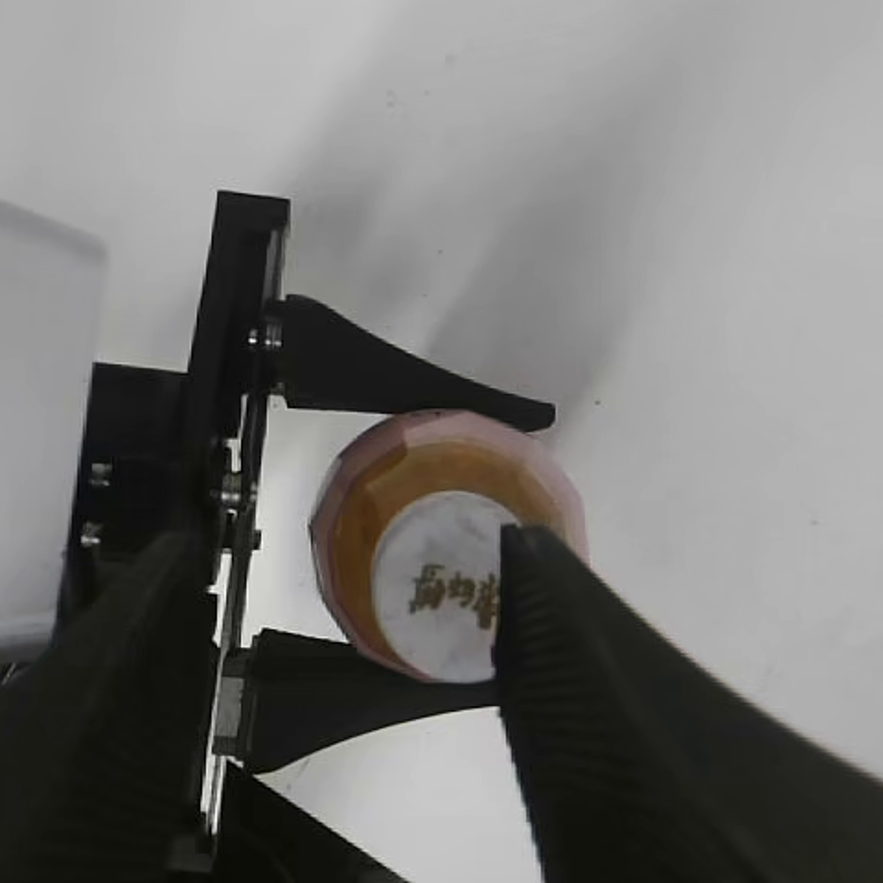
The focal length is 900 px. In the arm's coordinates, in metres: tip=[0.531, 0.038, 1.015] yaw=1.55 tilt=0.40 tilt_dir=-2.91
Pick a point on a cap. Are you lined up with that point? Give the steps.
Cap: pixel (453, 593)
Going straight down, the gripper lands at: (365, 559)
Gap right in the image ≈ 0.014 m
Gap up in the image ≈ -0.005 m
Image right, in the arm's axes = (cos(yaw), sin(yaw)) = (cos(1.55), sin(1.55)) = (0.021, 1.000)
Image up, in the arm's axes = (-sin(yaw), cos(yaw)) = (-1.000, 0.021)
Move = gap right × image right + gap up × image up = 0.014 × (0.021, 1.000) + (-0.005) × (-1.000, 0.021) = (0.005, 0.014) m
Target = tip + move = (0.531, 0.038) + (0.005, 0.014) = (0.536, 0.052) m
Length of the move = √(0.005² + 0.014²) = 0.015 m
Lined up (within 0.02 m)? 0.015 < 0.02, so yes
